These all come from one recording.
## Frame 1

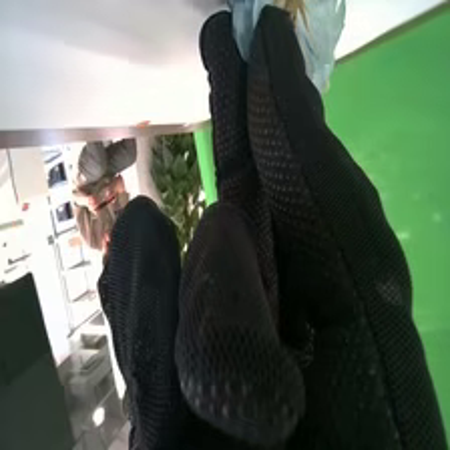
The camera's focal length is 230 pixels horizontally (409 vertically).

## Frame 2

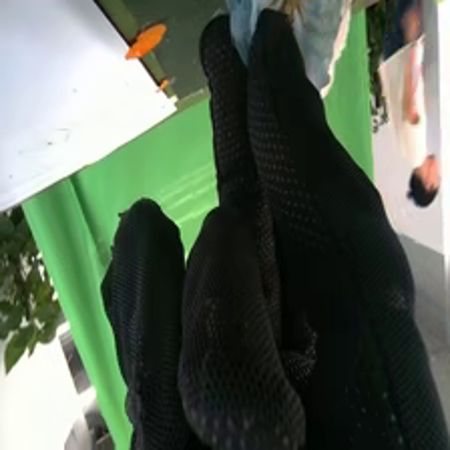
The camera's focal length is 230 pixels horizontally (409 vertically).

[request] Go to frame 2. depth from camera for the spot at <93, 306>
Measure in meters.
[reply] approximately 1.36 metres
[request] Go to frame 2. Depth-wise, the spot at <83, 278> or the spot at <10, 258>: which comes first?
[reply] the spot at <83, 278>
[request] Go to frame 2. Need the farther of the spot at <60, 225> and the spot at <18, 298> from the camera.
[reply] the spot at <18, 298>
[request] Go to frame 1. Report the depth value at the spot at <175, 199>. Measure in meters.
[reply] approximately 2.97 metres
